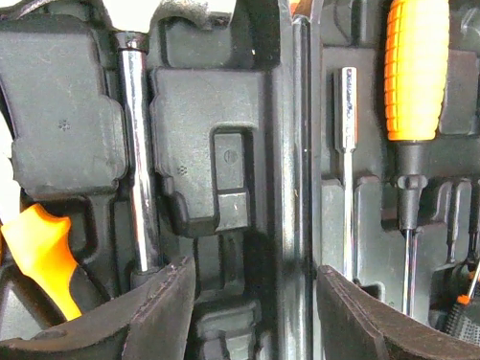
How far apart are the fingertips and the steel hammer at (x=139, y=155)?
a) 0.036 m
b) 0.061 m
b
